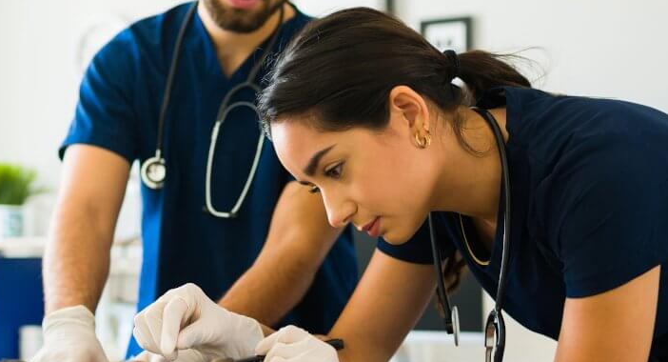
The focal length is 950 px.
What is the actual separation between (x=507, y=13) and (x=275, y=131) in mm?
2175

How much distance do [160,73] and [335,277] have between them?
0.48 m

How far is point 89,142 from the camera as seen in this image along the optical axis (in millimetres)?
1630

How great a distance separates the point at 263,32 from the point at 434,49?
576mm

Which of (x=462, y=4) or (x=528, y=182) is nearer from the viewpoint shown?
(x=528, y=182)

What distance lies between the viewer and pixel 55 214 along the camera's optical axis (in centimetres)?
158

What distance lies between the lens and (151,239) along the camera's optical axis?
1.64m

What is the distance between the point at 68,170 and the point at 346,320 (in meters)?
0.59

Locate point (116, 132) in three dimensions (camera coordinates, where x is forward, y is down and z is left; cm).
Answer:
(164, -8, 38)

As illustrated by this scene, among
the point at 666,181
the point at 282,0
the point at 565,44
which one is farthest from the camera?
the point at 565,44

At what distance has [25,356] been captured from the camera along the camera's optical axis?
3154 mm

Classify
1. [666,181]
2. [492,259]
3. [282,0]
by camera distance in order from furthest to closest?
[282,0], [492,259], [666,181]

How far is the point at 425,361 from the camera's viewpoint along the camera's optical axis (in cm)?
322

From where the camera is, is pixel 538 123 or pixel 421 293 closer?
pixel 538 123

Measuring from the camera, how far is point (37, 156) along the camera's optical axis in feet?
12.8

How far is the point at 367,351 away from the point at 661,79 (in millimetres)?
1931

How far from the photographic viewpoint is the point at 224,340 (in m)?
1.27

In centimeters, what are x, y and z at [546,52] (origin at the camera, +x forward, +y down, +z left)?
(305, -40, -67)

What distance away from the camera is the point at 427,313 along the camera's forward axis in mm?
2970

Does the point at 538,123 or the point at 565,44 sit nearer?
the point at 538,123

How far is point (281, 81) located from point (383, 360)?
498mm

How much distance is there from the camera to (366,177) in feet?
3.61

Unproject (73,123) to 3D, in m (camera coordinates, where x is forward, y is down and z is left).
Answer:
(1.70, -0.10, 0.47)
